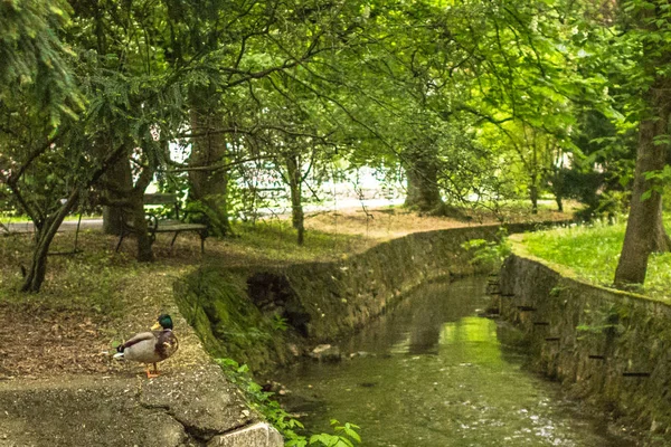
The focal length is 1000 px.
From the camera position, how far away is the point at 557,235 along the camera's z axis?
23.7 meters

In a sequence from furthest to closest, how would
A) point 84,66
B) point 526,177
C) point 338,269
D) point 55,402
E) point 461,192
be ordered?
1. point 338,269
2. point 526,177
3. point 461,192
4. point 84,66
5. point 55,402

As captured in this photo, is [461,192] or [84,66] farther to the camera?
[461,192]

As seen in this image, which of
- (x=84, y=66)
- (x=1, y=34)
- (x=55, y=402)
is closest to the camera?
(x=1, y=34)

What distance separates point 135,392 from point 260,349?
296 inches

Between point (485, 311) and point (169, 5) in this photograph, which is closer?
point (169, 5)

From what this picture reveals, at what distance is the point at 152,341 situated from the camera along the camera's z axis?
784cm

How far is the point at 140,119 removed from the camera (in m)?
9.20

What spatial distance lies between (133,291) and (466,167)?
4253 mm

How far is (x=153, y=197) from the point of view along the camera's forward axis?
57.8 ft

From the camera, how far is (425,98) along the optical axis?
13.0 meters

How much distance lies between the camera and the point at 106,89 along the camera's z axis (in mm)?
9164

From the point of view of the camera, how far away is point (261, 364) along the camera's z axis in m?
14.7

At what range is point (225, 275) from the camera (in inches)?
628

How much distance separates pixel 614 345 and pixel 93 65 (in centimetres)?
701

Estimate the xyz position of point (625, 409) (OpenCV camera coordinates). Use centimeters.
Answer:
(338, 217, 1165)

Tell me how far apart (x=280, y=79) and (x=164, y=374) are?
949 centimetres

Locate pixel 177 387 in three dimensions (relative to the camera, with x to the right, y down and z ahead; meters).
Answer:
(-1.22, 1.27, 7.74)

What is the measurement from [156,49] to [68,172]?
3.31 metres

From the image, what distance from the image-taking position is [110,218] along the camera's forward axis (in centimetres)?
1798

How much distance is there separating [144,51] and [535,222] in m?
21.4

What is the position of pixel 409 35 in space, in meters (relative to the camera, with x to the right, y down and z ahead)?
(1.02, -2.58, 13.70)

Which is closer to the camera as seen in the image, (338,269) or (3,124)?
(3,124)
